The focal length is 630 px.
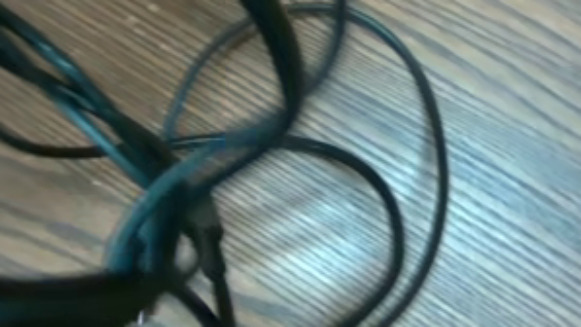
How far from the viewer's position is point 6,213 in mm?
262

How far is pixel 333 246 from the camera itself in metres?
0.25

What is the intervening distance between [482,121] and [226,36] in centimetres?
11.3

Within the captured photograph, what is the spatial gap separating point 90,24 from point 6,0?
0.04 metres

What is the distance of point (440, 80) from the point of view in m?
0.26

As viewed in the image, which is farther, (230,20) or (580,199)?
(230,20)

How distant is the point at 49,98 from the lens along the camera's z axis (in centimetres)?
27.1

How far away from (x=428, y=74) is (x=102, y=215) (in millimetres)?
147

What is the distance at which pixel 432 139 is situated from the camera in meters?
0.26

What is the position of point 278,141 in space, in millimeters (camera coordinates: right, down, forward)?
(-5, -9, 260)

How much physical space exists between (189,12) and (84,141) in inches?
2.81

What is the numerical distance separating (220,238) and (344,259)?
0.165 ft

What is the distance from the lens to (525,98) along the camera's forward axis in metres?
0.26

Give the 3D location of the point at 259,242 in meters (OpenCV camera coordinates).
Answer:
(-0.013, 0.031, 0.252)

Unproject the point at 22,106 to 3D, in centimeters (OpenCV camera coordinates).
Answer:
(-11.6, -2.5, 27.1)

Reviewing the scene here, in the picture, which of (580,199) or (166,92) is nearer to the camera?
(580,199)

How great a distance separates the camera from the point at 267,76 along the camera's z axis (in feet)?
0.87

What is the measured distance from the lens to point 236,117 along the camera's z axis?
0.26 meters

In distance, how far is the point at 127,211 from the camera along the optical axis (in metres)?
0.26

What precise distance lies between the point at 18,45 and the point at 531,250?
23.2 cm
